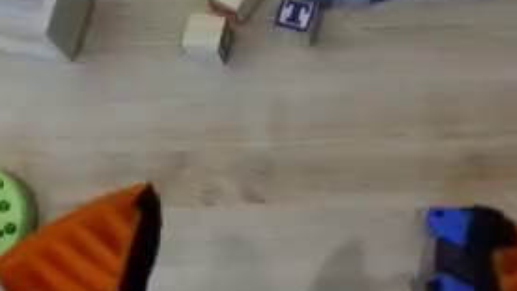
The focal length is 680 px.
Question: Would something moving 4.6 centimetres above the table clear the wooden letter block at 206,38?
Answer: yes

